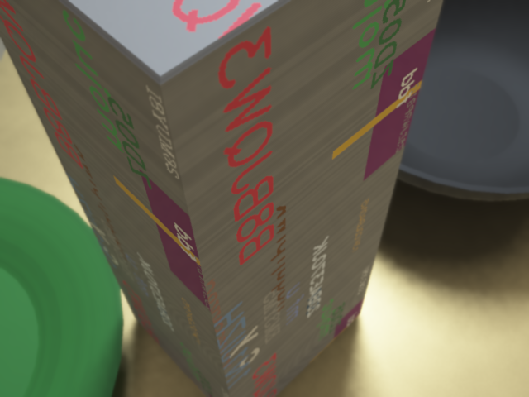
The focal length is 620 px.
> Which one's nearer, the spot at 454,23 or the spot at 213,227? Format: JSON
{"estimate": "spot at 213,227"}
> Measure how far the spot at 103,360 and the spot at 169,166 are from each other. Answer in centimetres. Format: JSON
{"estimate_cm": 18.1}
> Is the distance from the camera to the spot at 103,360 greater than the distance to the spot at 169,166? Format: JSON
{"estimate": true}
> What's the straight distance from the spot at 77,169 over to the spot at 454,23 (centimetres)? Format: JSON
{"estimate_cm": 28.3}
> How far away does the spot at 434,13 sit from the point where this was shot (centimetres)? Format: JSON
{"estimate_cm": 14.7}
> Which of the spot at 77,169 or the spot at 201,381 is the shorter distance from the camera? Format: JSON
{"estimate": "spot at 77,169"}
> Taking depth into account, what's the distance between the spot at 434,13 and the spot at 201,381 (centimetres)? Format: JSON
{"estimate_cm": 17.3}
